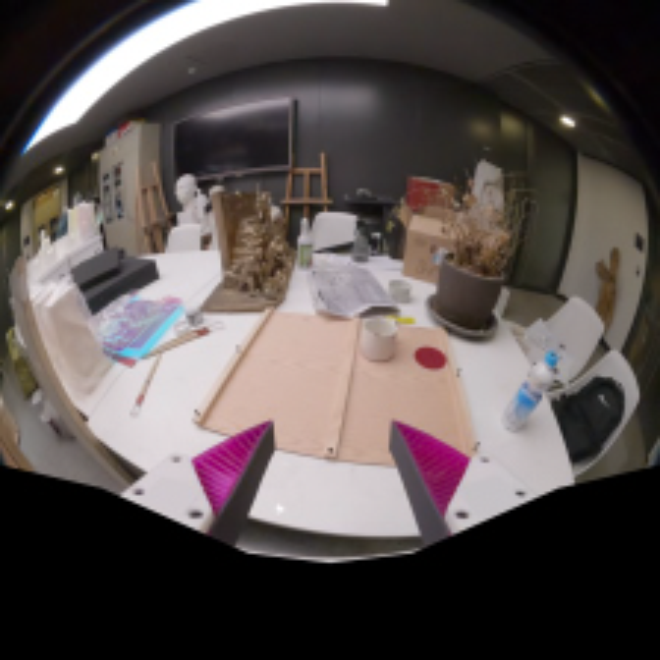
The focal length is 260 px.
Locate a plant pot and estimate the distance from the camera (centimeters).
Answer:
(469,293), 66.8 centimeters

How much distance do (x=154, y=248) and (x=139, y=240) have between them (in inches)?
12.68

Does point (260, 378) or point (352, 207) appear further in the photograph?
point (352, 207)

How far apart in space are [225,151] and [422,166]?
6.931 ft

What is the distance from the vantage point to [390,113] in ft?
6.114

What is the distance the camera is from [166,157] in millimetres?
2100

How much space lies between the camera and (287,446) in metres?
0.434

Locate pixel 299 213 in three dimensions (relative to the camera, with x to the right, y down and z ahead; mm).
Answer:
(-352, -1241, 2574)

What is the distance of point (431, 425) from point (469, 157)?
2.907 m

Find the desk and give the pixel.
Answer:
(119, 443)

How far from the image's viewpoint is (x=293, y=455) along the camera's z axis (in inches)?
16.71

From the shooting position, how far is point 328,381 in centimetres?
58.1

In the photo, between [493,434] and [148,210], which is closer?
[493,434]

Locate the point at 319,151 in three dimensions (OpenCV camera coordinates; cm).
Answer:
(-12.3, -181.4, 218.4)

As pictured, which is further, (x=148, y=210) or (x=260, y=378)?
(x=148, y=210)

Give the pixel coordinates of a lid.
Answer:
(431, 357)

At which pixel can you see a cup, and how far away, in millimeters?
(378, 337), 599 millimeters

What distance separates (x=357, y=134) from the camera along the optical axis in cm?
204.5

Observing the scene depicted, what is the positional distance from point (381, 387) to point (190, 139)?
3209 mm

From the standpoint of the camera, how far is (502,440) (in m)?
0.428

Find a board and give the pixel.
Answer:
[319, 384]

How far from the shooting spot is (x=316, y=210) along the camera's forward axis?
2.552m

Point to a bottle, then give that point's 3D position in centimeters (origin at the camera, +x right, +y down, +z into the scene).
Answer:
(531, 393), at (40.5, 13.1, 38.7)
